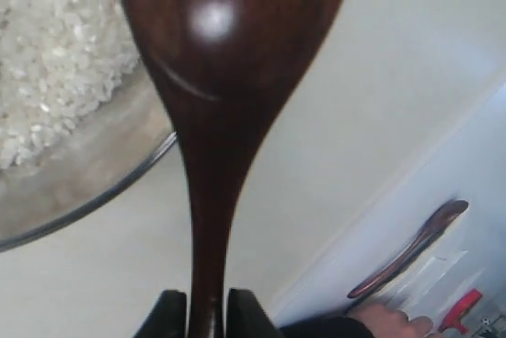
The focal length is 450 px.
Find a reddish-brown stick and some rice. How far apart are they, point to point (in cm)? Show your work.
Reddish-brown stick: pixel (409, 249), depth ≈ 55.6 cm
Rice: pixel (0, 83), depth ≈ 12.3 cm
Difference across the image ≈ 31.2 cm
Depth difference = 55.6 - 12.3 = 43.3 cm
Straight-line distance = √(difference across the image² + depth difference²) = √(31.2² + 43.3²) = 53.4 cm
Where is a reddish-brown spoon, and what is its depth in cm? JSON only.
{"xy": [221, 110], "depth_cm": 7.9}
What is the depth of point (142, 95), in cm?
13.7
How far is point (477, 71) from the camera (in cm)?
37.4
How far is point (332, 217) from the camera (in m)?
0.404
